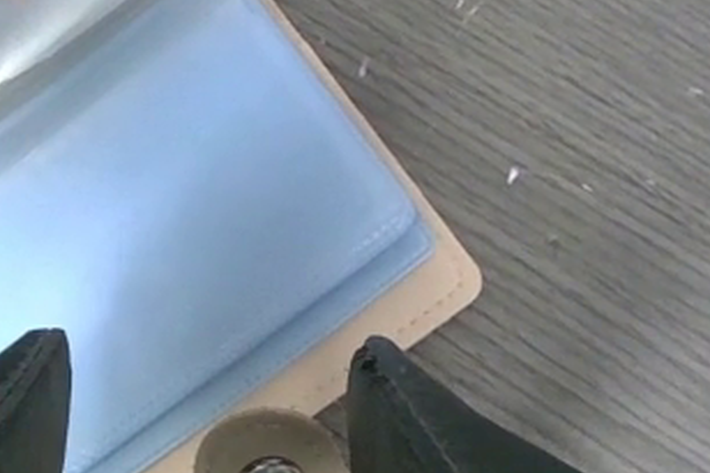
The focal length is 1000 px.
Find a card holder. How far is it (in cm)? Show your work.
Location: (162, 208)
Opposite edges: (5, 86), (238, 399)
Apparent size = sqrt((238 - 5)**2 + (399 - 86)**2) = 390 px
True size ~ 7.5 cm
Depth = focal length * true size / apparent size = 1000 * 7.5 / 390 = 19.2 cm
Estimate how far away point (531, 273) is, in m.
0.184
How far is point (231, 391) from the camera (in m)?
0.188
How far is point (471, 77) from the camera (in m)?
0.189
